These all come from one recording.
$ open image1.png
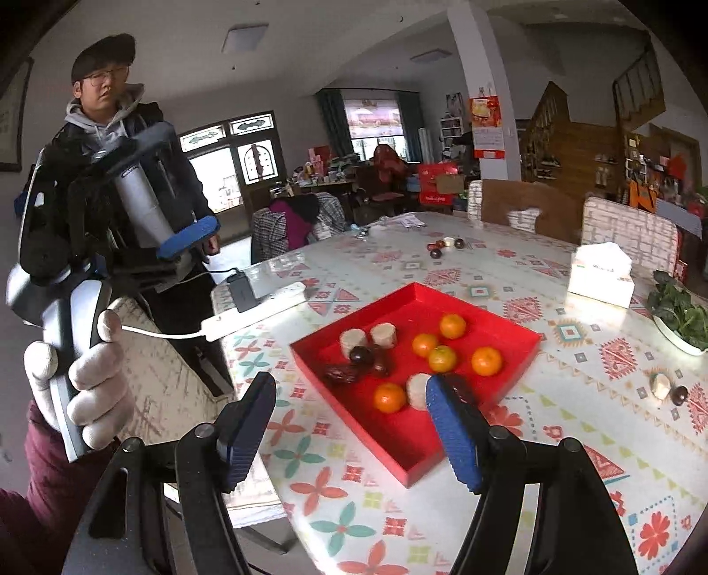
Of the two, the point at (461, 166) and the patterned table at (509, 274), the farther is the point at (461, 166).
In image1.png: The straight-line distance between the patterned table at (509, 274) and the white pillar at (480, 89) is 2.61 m.
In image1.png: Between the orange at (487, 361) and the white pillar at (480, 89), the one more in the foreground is the orange.
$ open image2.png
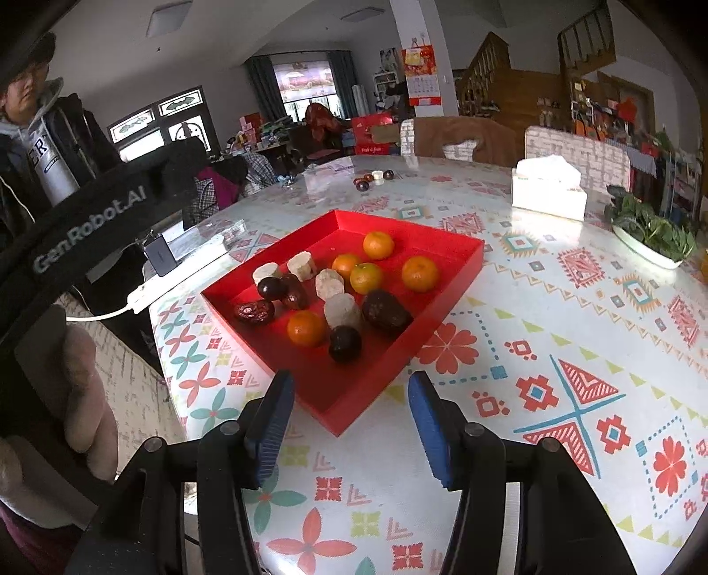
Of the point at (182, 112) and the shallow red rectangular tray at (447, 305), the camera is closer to the shallow red rectangular tray at (447, 305).
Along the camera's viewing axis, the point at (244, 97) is 4.00 m out.
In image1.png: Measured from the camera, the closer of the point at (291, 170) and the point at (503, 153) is the point at (503, 153).
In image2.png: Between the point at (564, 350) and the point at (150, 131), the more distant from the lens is the point at (150, 131).
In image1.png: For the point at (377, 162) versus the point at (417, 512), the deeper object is the point at (377, 162).
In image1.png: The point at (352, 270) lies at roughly 0.63 m from the camera.
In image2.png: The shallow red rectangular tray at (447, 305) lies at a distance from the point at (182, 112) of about 5.85 m.
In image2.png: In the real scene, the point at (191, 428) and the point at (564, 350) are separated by 0.33 m, point to point.
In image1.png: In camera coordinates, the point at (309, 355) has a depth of 0.38 m.
